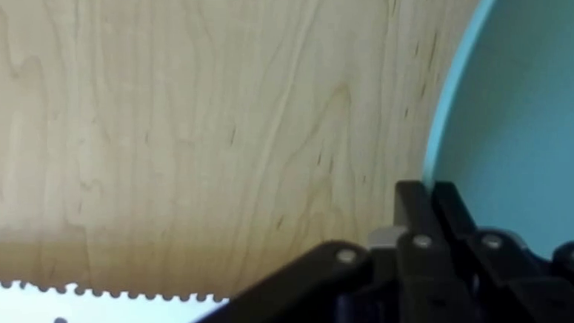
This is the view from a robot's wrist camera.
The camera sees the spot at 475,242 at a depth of 0.126 m.
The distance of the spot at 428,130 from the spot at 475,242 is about 0.177 m.
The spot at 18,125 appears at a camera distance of 0.259 m.
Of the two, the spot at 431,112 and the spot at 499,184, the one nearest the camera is the spot at 499,184.
